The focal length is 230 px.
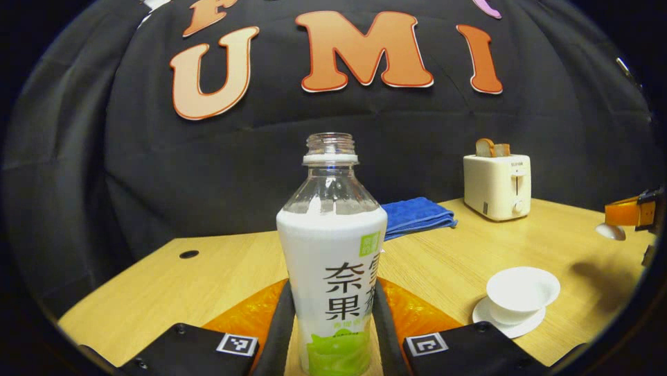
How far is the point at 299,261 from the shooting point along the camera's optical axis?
3.98 inches

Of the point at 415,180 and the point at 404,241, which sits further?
the point at 415,180

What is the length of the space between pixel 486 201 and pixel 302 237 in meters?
0.514

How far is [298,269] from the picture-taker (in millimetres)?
103

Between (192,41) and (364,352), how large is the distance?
920 millimetres

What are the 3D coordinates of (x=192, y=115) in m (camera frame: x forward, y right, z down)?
(0.517, -0.407, -0.238)

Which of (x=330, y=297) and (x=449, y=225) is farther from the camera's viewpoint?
(x=449, y=225)

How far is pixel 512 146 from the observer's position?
0.516 meters

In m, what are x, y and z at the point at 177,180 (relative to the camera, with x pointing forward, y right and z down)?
(0.544, -0.465, -0.026)

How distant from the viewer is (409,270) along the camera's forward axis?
0.978 feet

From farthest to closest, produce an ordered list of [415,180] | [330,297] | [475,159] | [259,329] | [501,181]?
[415,180] → [475,159] → [501,181] → [330,297] → [259,329]

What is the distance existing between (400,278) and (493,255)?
160 millimetres

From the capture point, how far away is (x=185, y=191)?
55.6cm

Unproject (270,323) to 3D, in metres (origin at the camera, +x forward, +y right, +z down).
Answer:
(0.083, -0.029, 0.072)

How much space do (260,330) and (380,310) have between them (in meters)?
0.062

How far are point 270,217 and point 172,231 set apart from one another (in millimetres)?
352

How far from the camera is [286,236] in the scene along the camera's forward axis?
102 mm

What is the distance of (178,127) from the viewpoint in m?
0.516

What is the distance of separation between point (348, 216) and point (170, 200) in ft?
2.252

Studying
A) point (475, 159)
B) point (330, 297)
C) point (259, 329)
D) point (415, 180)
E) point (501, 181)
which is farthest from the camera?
point (415, 180)

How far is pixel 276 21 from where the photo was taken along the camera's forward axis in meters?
0.468

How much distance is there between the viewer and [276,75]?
20.10 inches

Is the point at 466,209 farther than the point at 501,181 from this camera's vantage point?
Yes
